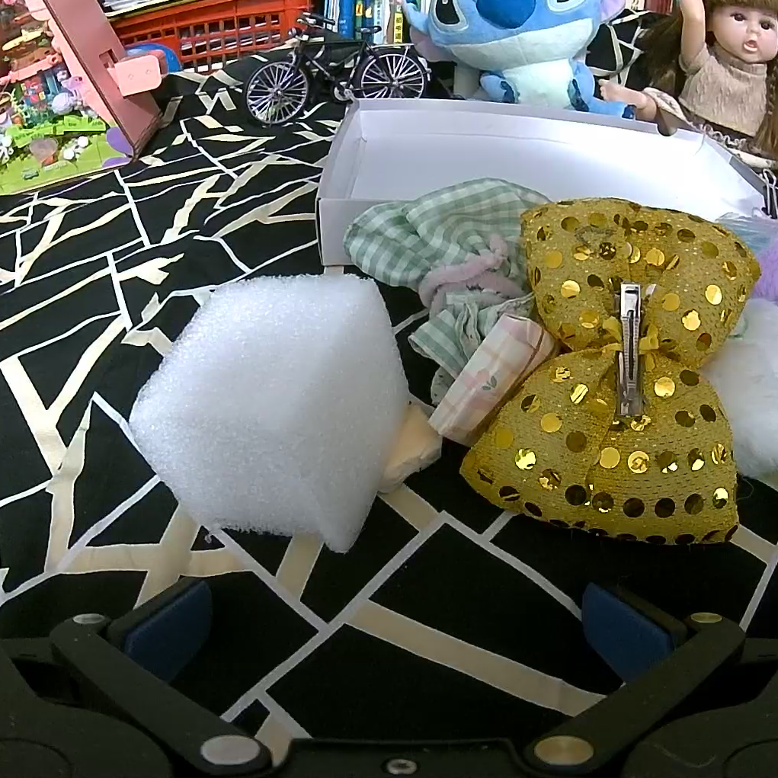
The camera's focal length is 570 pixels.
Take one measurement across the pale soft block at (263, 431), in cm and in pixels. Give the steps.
Physical span ≈ 7.5 cm
Endpoints: (245, 529), (294, 277)
Apparent span = √((294 - 245)² + (529 - 277)²) = 257 px
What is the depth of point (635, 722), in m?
0.06
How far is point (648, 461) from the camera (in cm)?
14.8
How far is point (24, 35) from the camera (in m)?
0.30
